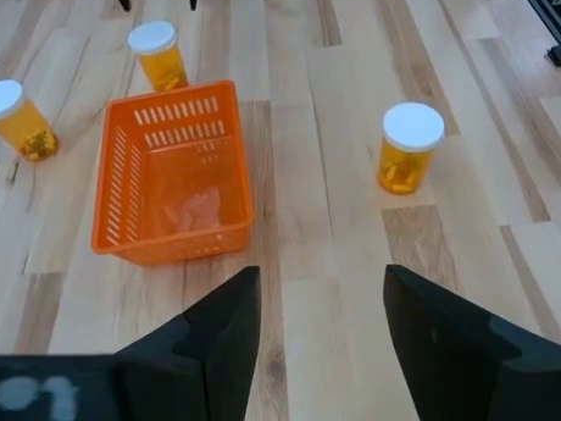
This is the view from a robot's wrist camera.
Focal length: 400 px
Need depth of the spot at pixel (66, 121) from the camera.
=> 0.424 metres.
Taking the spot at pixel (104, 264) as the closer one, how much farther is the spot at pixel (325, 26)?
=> 0.149 metres.
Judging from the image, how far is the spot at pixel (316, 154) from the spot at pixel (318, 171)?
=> 0.020 metres.
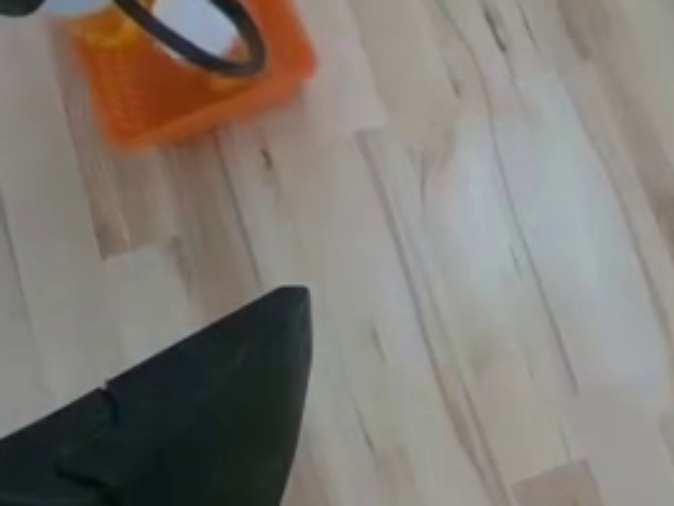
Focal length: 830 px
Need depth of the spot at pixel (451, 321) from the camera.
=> 0.463 metres.
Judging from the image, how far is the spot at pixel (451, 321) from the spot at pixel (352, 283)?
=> 0.059 metres.
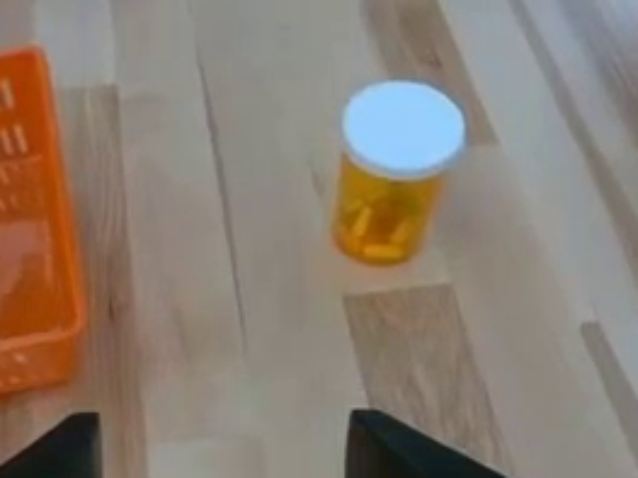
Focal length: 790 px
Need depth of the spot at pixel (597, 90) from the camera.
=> 0.424 metres.
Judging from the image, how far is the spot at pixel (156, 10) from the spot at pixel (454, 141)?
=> 0.218 metres.
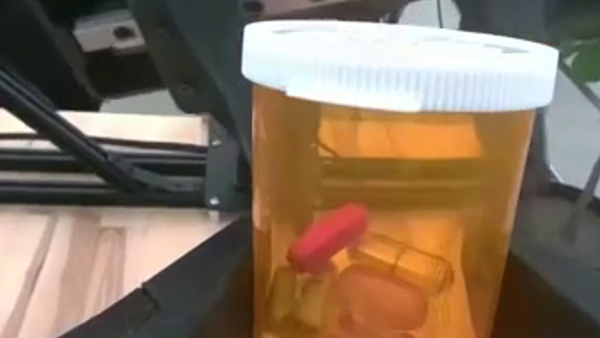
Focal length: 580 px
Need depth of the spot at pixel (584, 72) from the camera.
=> 0.393 metres.
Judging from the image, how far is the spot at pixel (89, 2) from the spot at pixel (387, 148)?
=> 0.126 metres.
